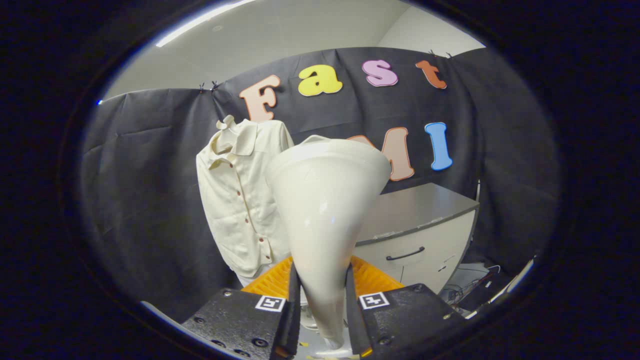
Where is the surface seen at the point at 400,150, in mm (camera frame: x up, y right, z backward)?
(187, 374, -722)

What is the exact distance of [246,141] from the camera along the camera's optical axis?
0.369m

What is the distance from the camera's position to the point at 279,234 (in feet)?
1.253

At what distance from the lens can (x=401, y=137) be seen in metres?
0.704

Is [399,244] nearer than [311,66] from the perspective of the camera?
Yes

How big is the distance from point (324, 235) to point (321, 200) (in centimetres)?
2.6

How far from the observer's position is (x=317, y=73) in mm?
640

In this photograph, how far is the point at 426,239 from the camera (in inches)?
12.37

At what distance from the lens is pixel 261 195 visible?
36.9 cm

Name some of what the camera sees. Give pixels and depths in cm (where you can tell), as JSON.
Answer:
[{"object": "garment steamer", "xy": [322, 205], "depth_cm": 10.1}, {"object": "white cabinet", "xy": [425, 235], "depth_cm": 31.8}, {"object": "cream button-up shirt", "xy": [239, 200]}]

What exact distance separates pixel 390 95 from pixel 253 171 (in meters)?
0.750

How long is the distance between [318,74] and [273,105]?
0.978 feet

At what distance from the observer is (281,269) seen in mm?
104

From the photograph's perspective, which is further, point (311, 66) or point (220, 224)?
point (311, 66)

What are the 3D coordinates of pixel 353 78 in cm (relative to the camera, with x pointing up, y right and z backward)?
(61.0, 14.5, -63.8)

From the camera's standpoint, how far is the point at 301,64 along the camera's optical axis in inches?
24.60

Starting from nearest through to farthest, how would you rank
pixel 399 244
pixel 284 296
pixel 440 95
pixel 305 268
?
pixel 284 296 → pixel 305 268 → pixel 399 244 → pixel 440 95

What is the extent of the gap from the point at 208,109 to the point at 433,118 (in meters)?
1.289
